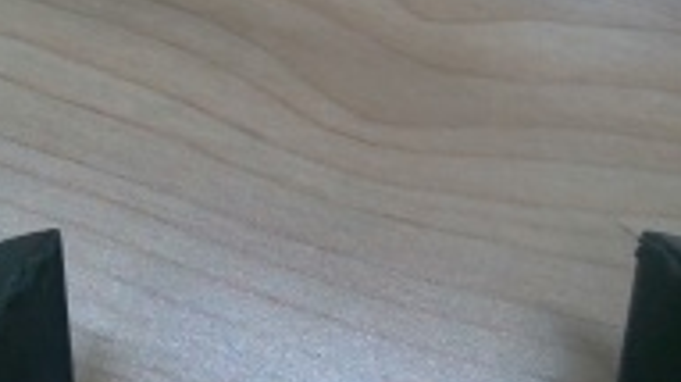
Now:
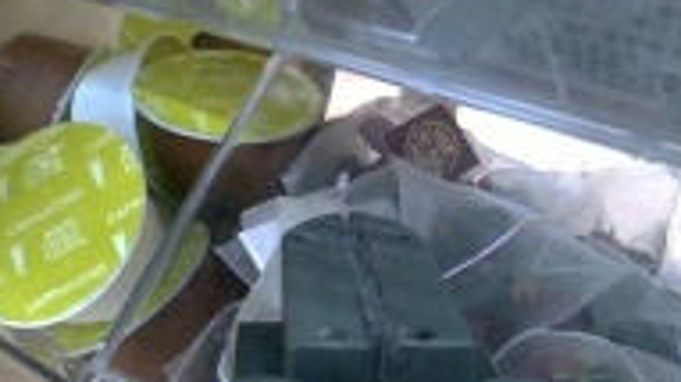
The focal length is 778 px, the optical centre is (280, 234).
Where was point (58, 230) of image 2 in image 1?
out of view
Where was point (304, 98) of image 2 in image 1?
out of view
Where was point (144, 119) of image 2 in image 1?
out of view
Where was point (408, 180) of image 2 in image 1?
out of view
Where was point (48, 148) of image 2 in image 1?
out of view
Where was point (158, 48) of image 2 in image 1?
out of view
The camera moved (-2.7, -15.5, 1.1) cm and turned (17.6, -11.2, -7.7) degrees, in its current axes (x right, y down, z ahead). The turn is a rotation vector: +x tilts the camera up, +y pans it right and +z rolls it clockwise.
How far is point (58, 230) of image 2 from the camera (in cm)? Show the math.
Match in image 1: out of view, so can't triangulate
Estimated depth ≈ 18.5 cm
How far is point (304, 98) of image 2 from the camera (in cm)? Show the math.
Match in image 1: out of view, so can't triangulate
Estimated depth ≈ 21.6 cm
